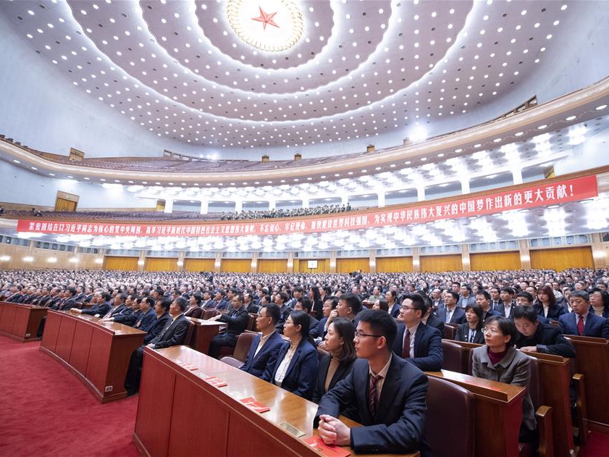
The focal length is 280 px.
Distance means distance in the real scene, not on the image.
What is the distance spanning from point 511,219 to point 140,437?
13778 millimetres

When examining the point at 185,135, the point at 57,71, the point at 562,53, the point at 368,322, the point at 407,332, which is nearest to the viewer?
the point at 368,322

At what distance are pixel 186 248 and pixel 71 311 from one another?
55.1 feet

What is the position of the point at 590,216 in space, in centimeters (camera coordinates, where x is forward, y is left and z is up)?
(1084, -1071, 44)

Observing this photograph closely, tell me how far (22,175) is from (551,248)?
29.7m

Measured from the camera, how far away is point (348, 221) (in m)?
12.8

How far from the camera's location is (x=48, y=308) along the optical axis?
18.6ft

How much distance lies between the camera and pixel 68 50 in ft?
53.5

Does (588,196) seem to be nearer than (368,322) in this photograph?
No

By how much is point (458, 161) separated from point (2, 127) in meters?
25.1

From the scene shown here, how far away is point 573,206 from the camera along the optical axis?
32.1 ft

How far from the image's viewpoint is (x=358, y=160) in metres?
16.2

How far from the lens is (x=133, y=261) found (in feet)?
71.3

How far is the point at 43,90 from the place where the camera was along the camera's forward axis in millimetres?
17770

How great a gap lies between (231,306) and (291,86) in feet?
55.5

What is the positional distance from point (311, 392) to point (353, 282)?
10.5 meters

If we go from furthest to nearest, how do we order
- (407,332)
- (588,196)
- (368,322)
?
1. (588,196)
2. (407,332)
3. (368,322)

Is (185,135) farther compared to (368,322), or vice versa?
(185,135)

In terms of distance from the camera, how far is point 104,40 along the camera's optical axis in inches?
612

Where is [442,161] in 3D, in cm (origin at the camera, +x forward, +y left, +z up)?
(1503, -725, 354)

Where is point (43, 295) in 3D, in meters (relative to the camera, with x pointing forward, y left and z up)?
(6.71, 6.31, -1.63)

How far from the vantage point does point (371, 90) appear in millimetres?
17795
